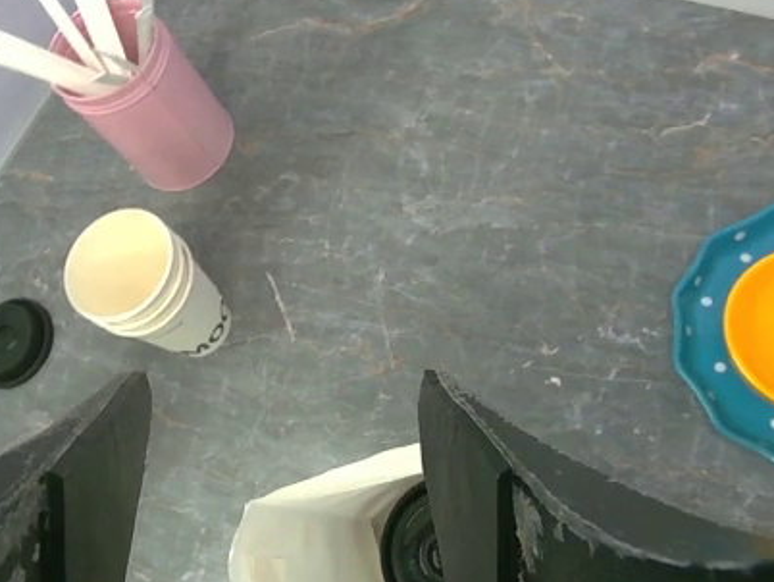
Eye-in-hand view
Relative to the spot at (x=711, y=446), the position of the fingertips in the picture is higher.
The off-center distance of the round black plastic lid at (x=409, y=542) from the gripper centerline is 6.6 cm to the right.
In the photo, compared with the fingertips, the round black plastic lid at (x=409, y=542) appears lower.
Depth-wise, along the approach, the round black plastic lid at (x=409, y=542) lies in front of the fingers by 7.8 cm.
